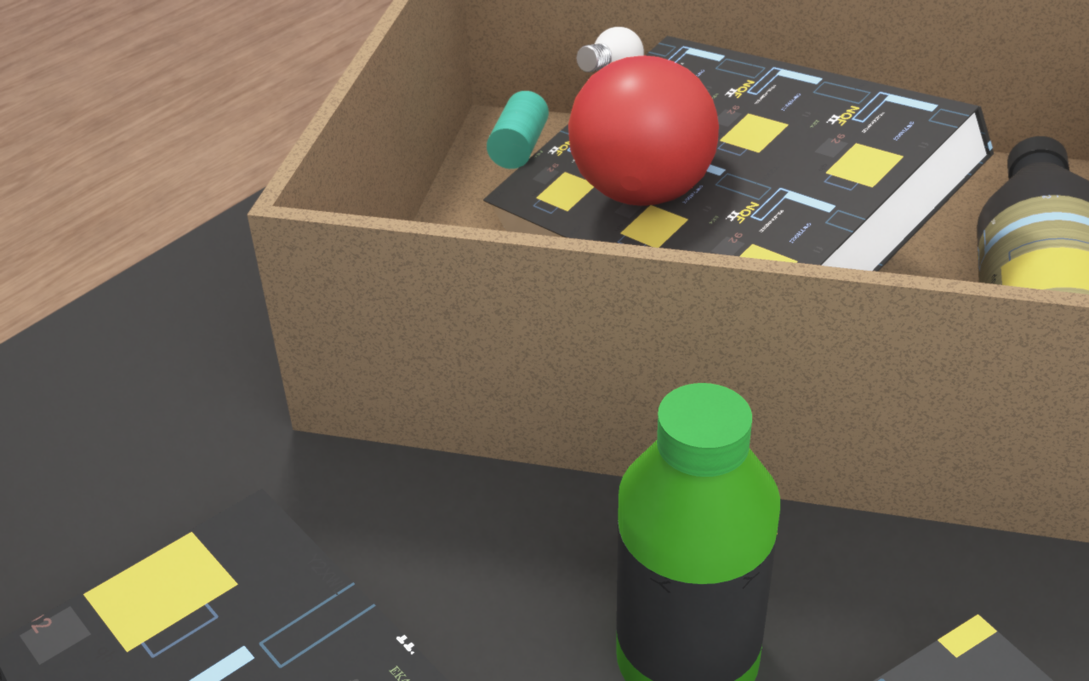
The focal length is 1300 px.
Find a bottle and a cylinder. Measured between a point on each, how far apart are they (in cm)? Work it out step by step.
Bottle: at (695, 544), depth ≈ 42.0 cm
Cylinder: at (517, 129), depth ≈ 68.1 cm
Gap across the image ≈ 18.7 cm
Depth gap = 68.1 - 42.0 = 26.1 cm
Total distance = √(gap across the image² + depth gap²) = √(18.7² + 26.1²) = 32.1 cm
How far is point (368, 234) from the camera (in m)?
0.513
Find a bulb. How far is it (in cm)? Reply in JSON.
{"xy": [609, 49], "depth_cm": 68.5}
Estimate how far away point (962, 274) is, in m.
0.667
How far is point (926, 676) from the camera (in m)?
0.451
